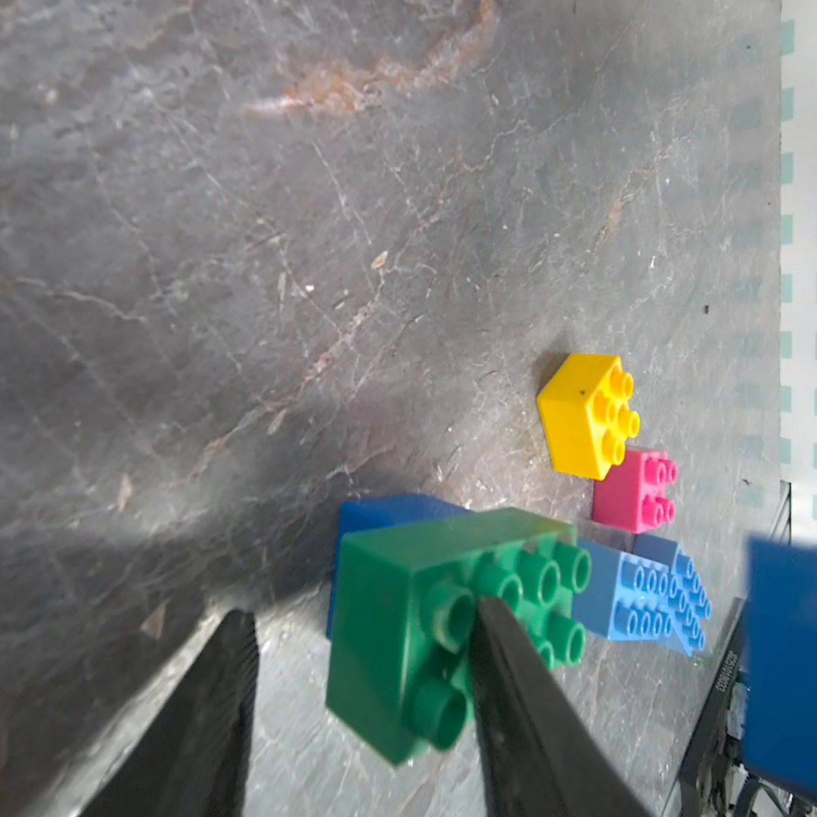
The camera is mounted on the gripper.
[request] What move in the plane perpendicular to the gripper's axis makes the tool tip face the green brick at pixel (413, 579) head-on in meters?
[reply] Right 0.010 m, up 0.016 m
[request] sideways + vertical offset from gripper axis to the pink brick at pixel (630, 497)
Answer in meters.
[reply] Right 0.116 m, down 0.059 m
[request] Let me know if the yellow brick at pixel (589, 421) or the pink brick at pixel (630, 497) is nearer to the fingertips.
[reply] The yellow brick
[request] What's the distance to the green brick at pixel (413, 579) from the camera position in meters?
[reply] 0.088 m
